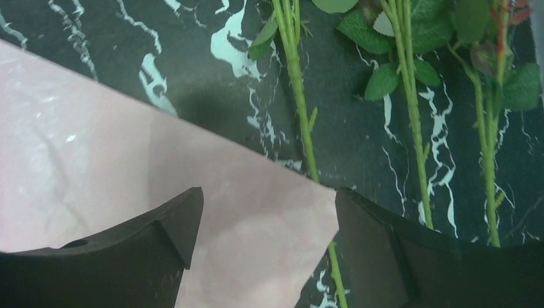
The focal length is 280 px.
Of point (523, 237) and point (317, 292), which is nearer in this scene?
point (317, 292)

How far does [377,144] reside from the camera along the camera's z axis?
0.209 meters

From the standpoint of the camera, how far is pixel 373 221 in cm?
9.3

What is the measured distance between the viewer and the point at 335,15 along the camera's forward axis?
0.185 meters

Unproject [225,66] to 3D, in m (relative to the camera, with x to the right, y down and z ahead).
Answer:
(-0.029, -0.057, 0.174)

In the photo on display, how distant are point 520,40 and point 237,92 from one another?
23.6cm

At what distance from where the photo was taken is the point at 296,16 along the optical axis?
6.74 inches

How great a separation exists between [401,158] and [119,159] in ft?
0.653

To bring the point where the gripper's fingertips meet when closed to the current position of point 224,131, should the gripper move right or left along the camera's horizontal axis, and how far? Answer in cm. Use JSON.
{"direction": "left", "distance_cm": 2.9}

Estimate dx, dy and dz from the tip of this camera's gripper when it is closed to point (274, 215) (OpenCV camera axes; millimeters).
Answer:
(3, 22, 47)

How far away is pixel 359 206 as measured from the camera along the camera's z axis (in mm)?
108

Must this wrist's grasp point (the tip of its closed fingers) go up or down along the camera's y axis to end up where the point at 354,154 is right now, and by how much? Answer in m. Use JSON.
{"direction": "up", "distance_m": 0.020}

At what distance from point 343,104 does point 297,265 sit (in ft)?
0.403

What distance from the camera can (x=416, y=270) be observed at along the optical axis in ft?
0.219

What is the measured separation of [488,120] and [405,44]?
0.084m

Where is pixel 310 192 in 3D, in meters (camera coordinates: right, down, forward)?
(0.027, 0.026, 0.201)

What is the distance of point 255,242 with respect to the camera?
0.646 ft

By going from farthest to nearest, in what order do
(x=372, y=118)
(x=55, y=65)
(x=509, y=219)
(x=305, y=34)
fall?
(x=509, y=219) > (x=372, y=118) > (x=305, y=34) > (x=55, y=65)

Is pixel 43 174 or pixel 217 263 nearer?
pixel 43 174

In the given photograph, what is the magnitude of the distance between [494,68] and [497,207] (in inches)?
5.35

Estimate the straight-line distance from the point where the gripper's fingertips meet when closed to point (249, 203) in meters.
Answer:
0.046

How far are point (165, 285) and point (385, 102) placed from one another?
0.601ft

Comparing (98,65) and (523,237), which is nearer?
(98,65)

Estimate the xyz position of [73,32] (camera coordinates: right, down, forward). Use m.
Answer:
(-0.110, -0.069, 0.152)

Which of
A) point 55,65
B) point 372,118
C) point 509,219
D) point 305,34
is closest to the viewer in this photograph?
point 55,65

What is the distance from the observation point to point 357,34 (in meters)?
0.178

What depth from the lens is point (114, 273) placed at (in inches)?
2.58
